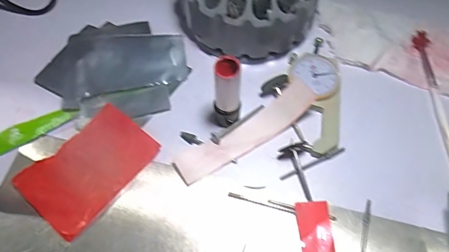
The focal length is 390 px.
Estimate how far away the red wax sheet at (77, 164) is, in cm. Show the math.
Edge pixels: (38, 214), (135, 123)
True size ~ 8.9 cm
Apparent size = sqrt((135 - 38)**2 + (214 - 123)**2) = 133 px
Depth = focal length * true size / apparent size = 390 * 8.9 / 133 = 26.1 cm
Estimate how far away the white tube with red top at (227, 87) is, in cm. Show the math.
Edge pixels: (227, 55), (227, 127)
True size ~ 4.7 cm
Apparent size = 127 - 55 = 72 px
Depth = focal length * true size / apparent size = 390 * 4.7 / 72 = 25.5 cm
